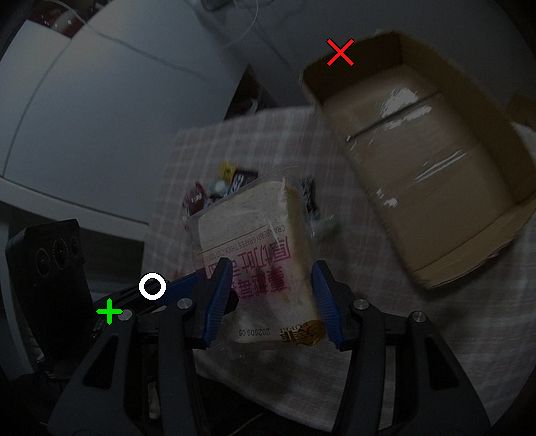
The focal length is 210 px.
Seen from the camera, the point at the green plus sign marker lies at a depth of 11.8 centimetres.
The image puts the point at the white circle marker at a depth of 16.3 centimetres.
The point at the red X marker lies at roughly 18.6 centimetres from the camera.
